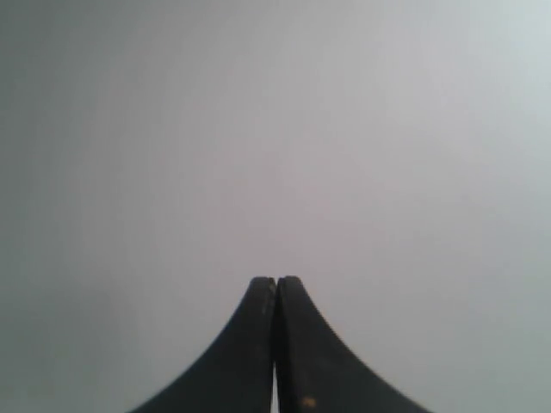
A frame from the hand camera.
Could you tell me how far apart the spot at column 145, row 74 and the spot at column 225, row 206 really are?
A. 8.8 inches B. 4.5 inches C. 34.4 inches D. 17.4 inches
A.
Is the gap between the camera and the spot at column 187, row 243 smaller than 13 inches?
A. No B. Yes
A.
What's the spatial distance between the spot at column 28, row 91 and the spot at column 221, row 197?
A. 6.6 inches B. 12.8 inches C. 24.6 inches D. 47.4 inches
B.
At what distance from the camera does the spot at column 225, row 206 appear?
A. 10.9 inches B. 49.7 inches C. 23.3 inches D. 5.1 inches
C.
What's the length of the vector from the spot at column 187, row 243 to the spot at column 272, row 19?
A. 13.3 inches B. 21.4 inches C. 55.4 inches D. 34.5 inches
A.
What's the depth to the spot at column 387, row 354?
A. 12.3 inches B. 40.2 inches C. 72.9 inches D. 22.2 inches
D.
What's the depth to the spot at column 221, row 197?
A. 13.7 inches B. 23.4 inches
B.
